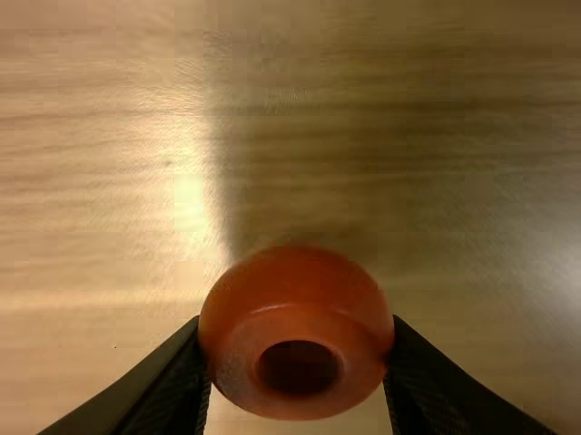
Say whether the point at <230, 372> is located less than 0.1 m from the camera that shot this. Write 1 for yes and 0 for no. 1
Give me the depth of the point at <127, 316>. From the viewpoint of this photo, the point at <127, 316> is 0.118 m away.
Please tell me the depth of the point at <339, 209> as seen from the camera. Seen from the camera, the point at <339, 209> lies at a depth of 0.100 m.
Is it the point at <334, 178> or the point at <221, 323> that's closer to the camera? Between the point at <221, 323> and the point at <334, 178>, the nearer to the camera turns out to be the point at <221, 323>.
